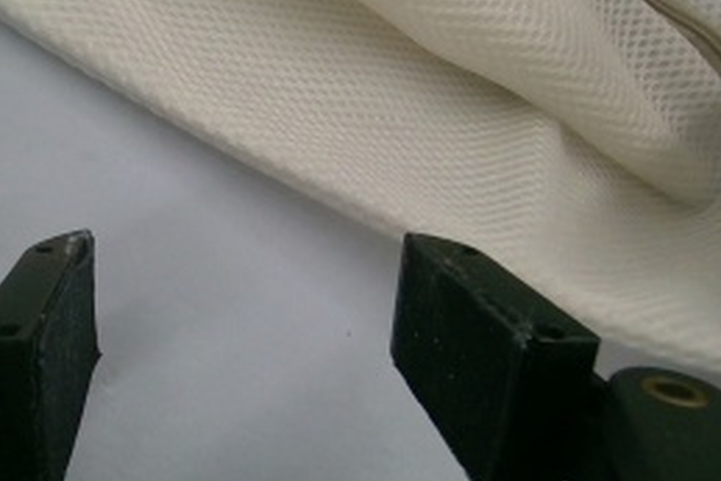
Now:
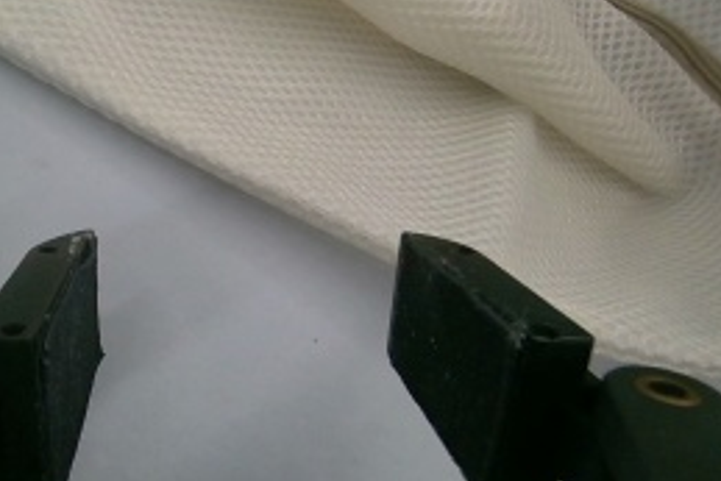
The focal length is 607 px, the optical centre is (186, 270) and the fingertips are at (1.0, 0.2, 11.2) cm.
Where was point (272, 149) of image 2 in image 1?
[312, 145]
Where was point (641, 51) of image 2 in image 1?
[679, 59]
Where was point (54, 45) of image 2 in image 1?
[104, 43]
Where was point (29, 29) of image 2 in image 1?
[80, 28]
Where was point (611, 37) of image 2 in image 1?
[647, 45]
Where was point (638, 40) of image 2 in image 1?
[677, 48]
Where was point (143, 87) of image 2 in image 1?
[188, 84]
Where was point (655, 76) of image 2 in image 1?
[691, 85]
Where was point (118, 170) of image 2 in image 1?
[157, 165]
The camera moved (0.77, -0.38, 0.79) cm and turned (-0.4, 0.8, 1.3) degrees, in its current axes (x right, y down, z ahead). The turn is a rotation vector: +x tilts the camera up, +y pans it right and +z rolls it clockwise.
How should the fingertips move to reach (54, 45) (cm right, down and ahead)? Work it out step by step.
Same point in image 1: (104, 43)
Lens distortion: small
With the camera's turn undone = (104, 43) rotated by (0.4, -0.8, -1.3) degrees = (90, 40)
Shift in x = 90 − 54 = 36 px
Pixels from centre = 90 − 186 = -96 px
Depth = (focal length × move right − pixels from centre × move ahead) ÷ shift = (607 × 0.77 − (-96) × 0.79) ÷ 36 = (467.39 − (-75.84)) ÷ 36 = 543.23 ÷ 36 = 15.1 cm
Right of the camera = (x − centre x) × depth ÷ focal length = (54 − 186) × 15.1 ÷ 607 = -3.3 cm
Down from the camera = (y − centre y) × depth ÷ focal length = (45 − 270) × 15.1 ÷ 607 = -5.6 cm
From the fingertips = (right, down, depth) − fingertips = (-3.3, -5.6, 15.1) − (1.0, 0.2, 11.2) = (-4.3, -5.8, 3.9) cm
Between the fingers? no
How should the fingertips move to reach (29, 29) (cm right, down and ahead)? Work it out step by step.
Same point in image 1: (80, 28)
Lens distortion: small
With the camera's turn undone = (80, 28) rotated by (0.4, -0.8, -1.3) degrees = (65, 25)
Shift in x = 65 − 29 = 36 px
Pixels from centre = 65 − 186 = -121 px
Depth = (focal length × move right − pixels from centre × move ahead) ÷ shift = (607 × 0.77 − (-121) × 0.79) ÷ 36 = (467.39 − (-95.59)) ÷ 36 = 562.98 ÷ 36 = 15.6 cm
Right of the camera = (x − centre x) × depth ÷ focal length = (29 − 186) × 15.6 ÷ 607 = -4.0 cm
Down from the camera = (y − centre y) × depth ÷ focal length = (29 − 270) × 15.6 ÷ 607 = -6.2 cm
From the fingertips = (right, down, depth) − fingertips = (-4.0, -6.2, 15.6) − (1.0, 0.2, 11.2) = (-5.0, -6.4, 4.4) cm
Between the fingers? no
